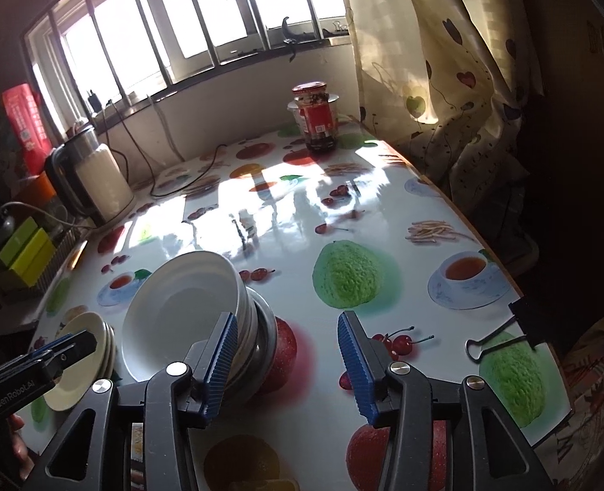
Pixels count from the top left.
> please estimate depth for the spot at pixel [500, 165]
About 44 cm
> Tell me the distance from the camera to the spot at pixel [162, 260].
About 36 cm
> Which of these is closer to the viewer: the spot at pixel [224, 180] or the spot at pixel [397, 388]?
The spot at pixel [397, 388]
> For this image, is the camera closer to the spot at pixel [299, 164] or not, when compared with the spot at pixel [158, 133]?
Yes
